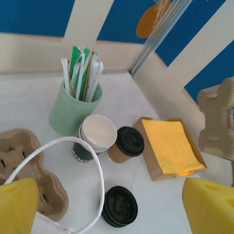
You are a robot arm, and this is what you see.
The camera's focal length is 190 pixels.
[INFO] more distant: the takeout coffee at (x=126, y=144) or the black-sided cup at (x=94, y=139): the takeout coffee
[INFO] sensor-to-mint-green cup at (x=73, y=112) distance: 467 mm
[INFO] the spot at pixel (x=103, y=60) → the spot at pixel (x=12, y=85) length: 371 mm
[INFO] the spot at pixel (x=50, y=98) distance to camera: 596 mm
